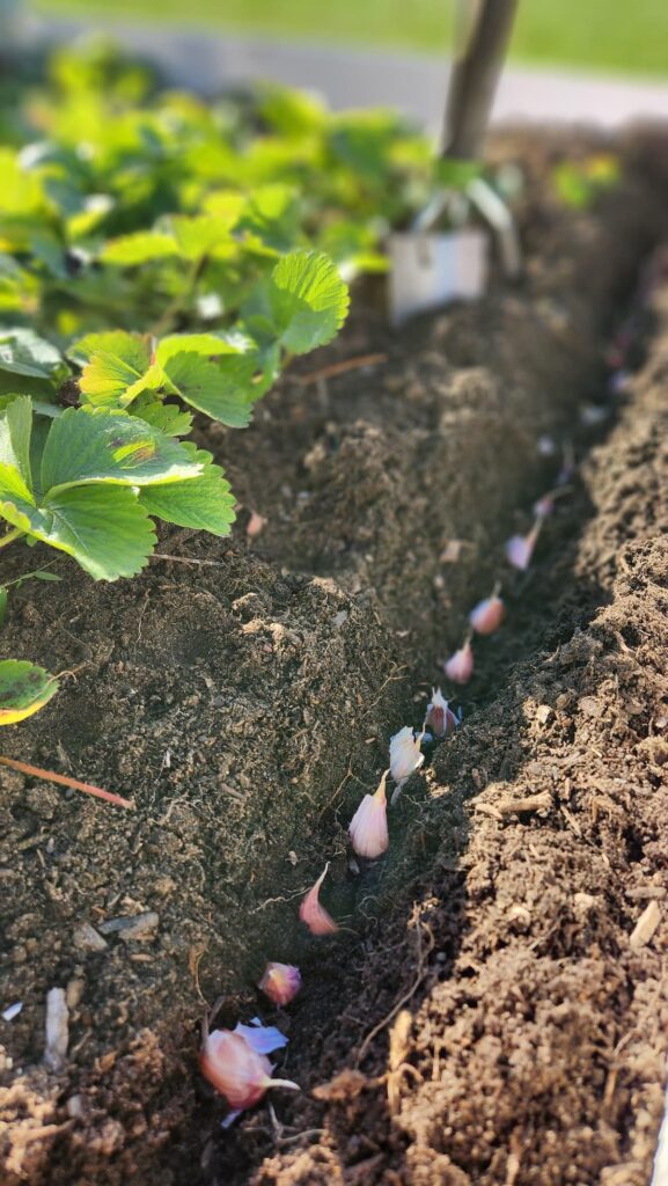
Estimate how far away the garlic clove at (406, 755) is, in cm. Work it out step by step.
Opposite edges: (405, 726), (406, 781)
Physical size ≈ 2.6 cm
Apparent size = sqrt((406 - 405)^2 + (781 - 726)^2) = 55 px
Focal length ≈ 790 px
Distance from the camera = focal length * physical size / apparent size = 790 * 2.6 / 55 = 37.3 cm
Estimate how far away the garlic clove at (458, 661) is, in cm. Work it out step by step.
Opposite edges: (471, 645), (445, 676)
Physical size ≈ 2.1 cm
Apparent size = sqrt((471 - 445)^2 + (676 - 645)^2) = 40 px
Distance from the camera = focal length * physical size / apparent size = 790 * 2.1 / 40 = 41.5 cm
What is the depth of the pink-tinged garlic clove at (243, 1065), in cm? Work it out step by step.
Opposite edges: (204, 1036), (297, 1090)
Physical size ≈ 4.1 cm
Apparent size = sqrt((297 - 204)^2 + (1090 - 1036)^2) = 108 px
Distance from the camera = focal length * physical size / apparent size = 790 * 4.1 / 108 = 30.0 cm
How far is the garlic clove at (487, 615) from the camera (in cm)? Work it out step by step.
Opposite edges: (489, 596), (489, 634)
Physical size ≈ 2.2 cm
Apparent size = 634 - 596 = 38 px
Distance from the camera = focal length * physical size / apparent size = 790 * 2.2 / 38 = 45.7 cm
